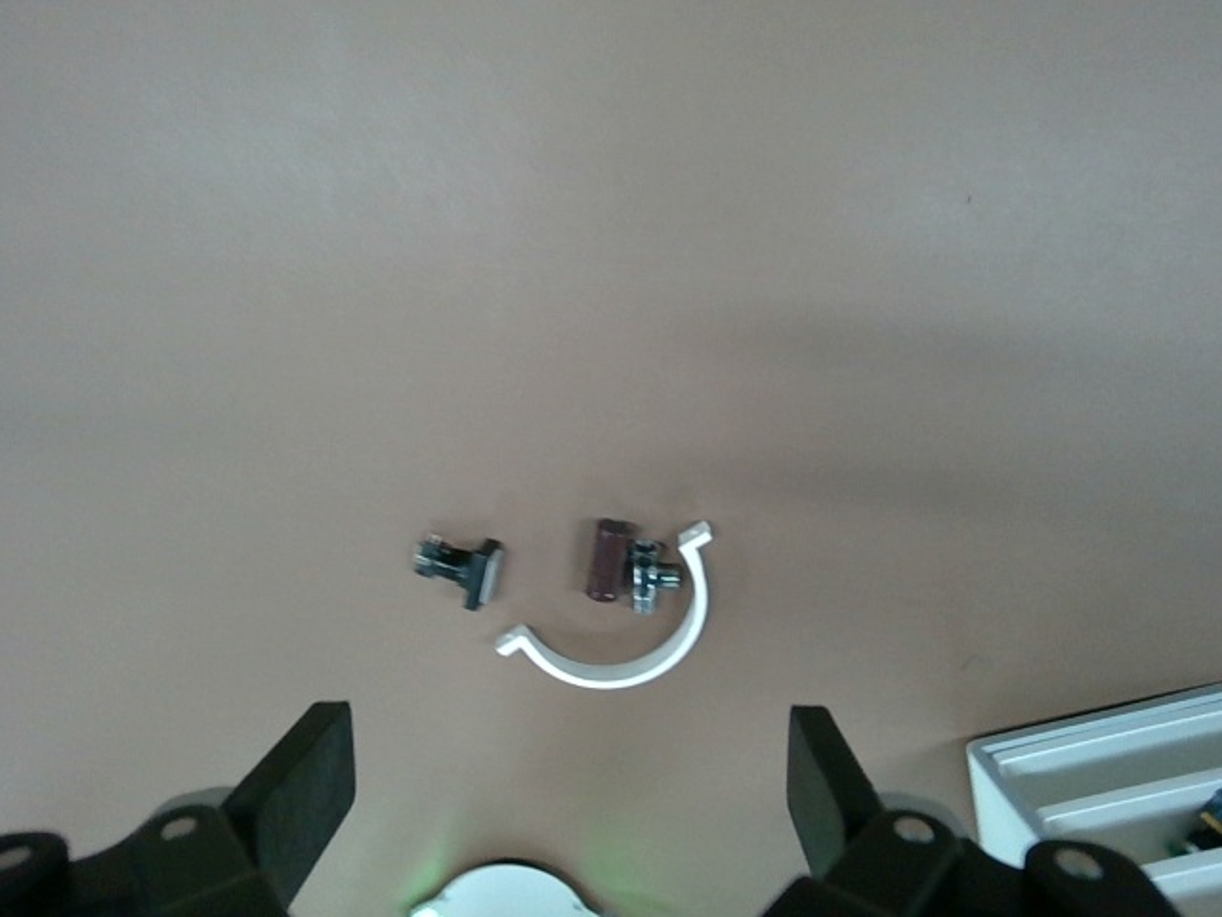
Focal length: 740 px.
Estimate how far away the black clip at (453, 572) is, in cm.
59.6
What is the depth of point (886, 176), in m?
0.521
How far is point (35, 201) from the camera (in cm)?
51.7
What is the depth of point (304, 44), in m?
0.490
